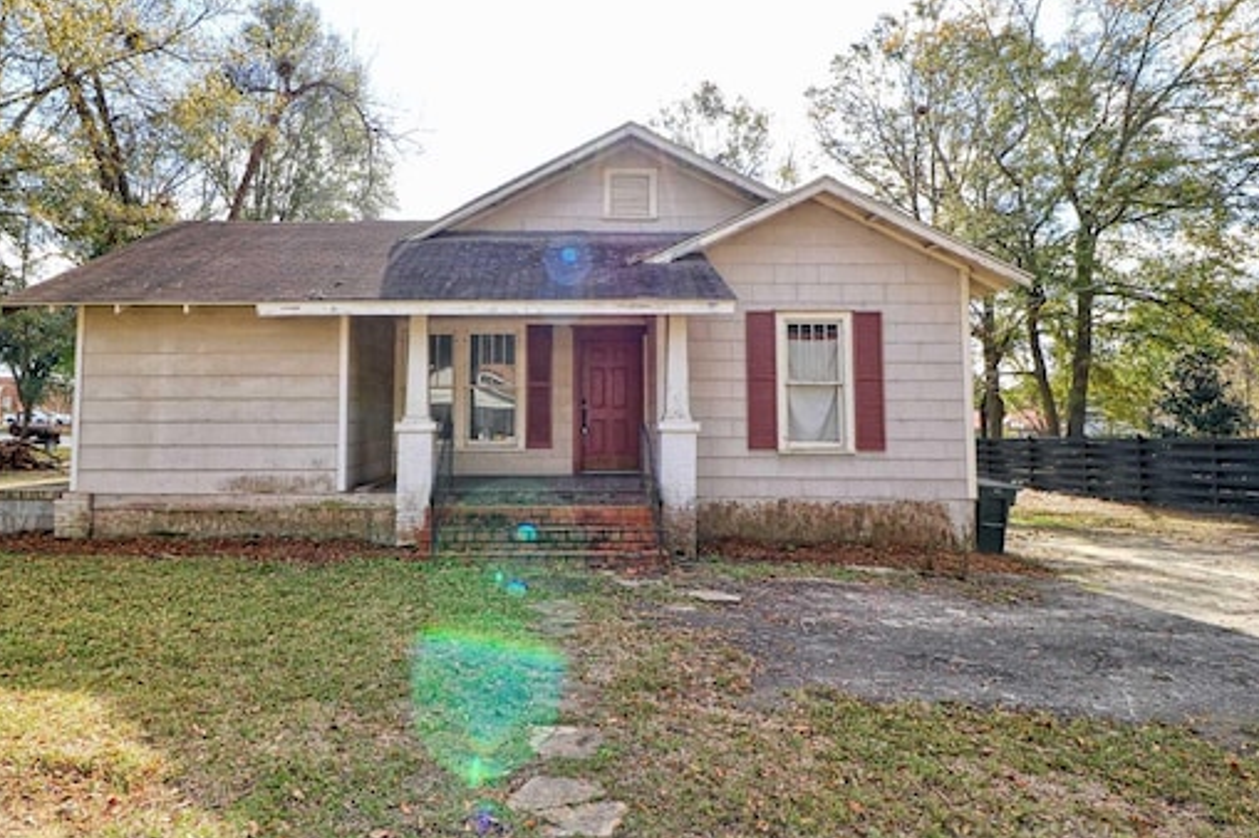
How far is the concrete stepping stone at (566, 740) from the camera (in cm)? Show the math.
Opposite edges: (529, 742), (602, 741)
Actual size ~ 37.9 cm
Apparent size = sqrt((602 - 529)**2 + (742 - 741)**2) = 73 px
Focal length ~ 710 px
Distance = focal length * actual size / apparent size = 710 * 37.9 / 73 = 368.6 cm
